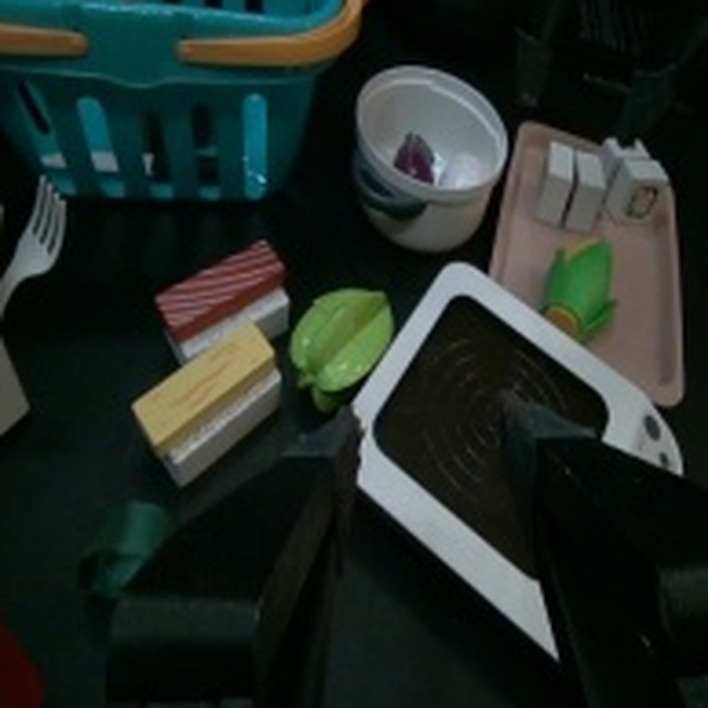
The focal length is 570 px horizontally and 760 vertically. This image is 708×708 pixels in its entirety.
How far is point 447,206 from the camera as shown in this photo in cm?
41.0

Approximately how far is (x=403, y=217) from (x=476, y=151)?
9.5cm

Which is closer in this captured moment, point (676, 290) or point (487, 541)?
point (487, 541)

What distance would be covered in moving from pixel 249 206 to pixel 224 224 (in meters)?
0.024

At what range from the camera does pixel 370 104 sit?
43.8 cm

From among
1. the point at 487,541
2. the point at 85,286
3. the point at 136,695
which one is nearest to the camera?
the point at 136,695

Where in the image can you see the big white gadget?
(498, 414)

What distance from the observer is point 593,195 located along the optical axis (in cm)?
45.5

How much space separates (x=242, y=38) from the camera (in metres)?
0.331

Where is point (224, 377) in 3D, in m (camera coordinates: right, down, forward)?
(-0.071, 0.010, 0.323)

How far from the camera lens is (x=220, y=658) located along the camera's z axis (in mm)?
71

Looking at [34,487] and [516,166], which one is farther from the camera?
[516,166]

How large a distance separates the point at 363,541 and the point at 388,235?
0.187 meters

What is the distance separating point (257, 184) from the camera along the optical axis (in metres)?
0.428

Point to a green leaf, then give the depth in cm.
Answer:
(341,341), 34.2 cm

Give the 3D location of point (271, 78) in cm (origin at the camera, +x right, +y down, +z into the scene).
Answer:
(-4.9, -12.6, 34.9)

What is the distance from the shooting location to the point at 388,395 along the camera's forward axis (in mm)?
328

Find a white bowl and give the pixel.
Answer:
(425,144)

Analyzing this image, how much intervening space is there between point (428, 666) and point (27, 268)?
0.250 meters

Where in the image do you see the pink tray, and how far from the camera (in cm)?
(647, 333), 42.9 cm

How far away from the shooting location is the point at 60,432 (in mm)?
335
